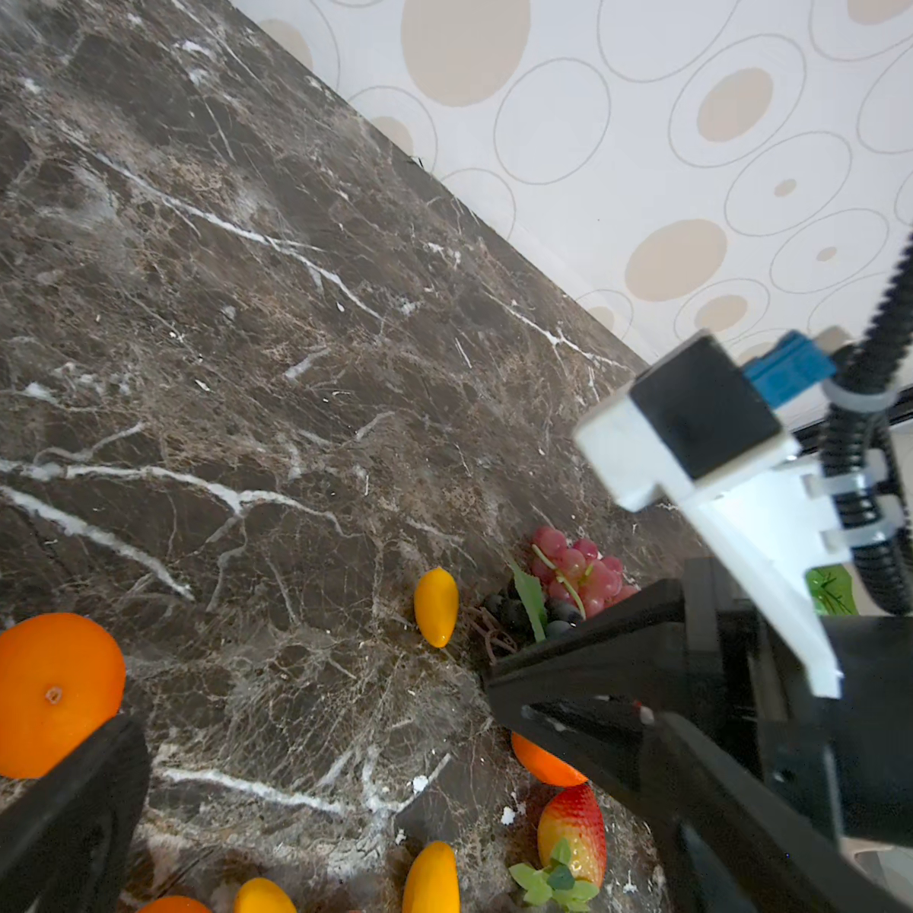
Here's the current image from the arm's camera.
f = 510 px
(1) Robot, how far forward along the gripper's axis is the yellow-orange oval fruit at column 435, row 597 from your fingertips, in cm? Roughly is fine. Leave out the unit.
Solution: 15
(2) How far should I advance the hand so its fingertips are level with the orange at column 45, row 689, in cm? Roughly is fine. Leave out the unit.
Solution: 5
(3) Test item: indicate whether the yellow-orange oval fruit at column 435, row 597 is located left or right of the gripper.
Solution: right
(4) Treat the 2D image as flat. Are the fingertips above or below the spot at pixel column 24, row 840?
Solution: above
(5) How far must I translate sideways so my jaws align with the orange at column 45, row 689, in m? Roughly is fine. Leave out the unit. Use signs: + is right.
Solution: -0.10
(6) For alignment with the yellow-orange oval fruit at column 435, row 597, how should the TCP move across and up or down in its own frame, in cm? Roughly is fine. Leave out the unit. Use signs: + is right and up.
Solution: (3, -10)
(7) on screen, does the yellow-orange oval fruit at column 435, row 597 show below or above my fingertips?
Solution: above
